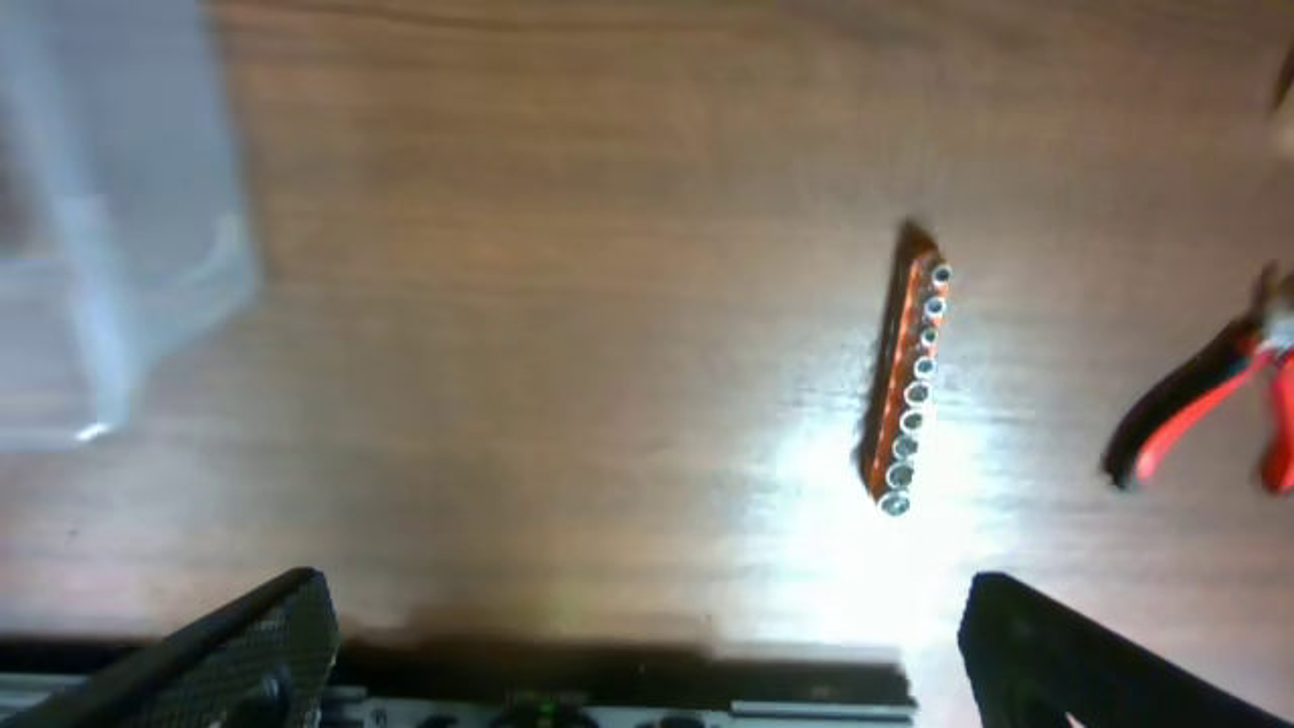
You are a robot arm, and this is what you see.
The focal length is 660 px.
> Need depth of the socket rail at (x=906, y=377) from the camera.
The depth is 27.8 centimetres.
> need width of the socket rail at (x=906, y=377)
Close to 2.5 centimetres.
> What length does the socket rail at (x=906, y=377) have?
Probably 12.0 centimetres.
